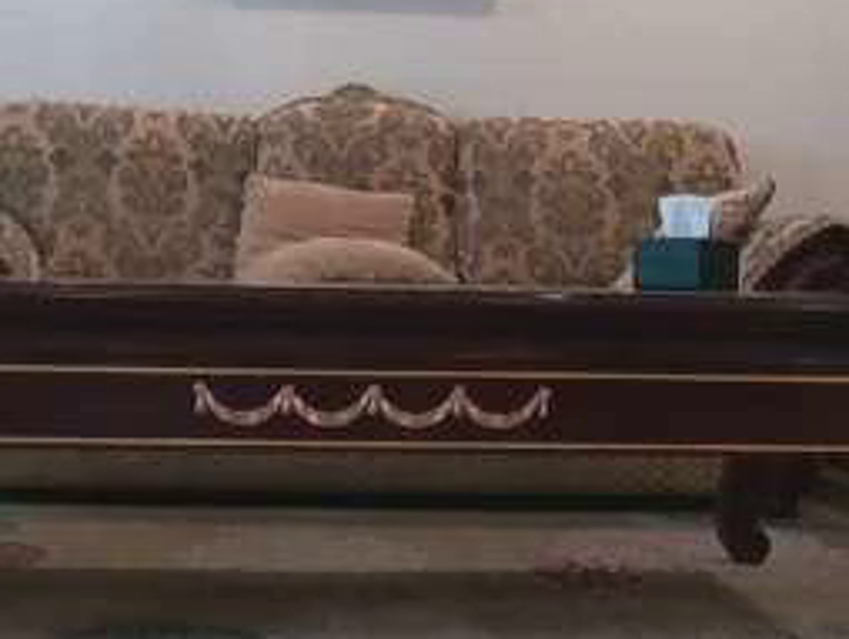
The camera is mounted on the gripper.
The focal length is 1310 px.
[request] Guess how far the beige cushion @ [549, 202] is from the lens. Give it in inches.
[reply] 136.1 inches.
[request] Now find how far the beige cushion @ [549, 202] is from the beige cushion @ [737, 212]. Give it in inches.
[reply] 24.2 inches.
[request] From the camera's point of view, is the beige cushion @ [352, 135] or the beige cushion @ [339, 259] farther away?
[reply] The beige cushion @ [352, 135].
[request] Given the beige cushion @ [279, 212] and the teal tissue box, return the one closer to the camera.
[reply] The teal tissue box.
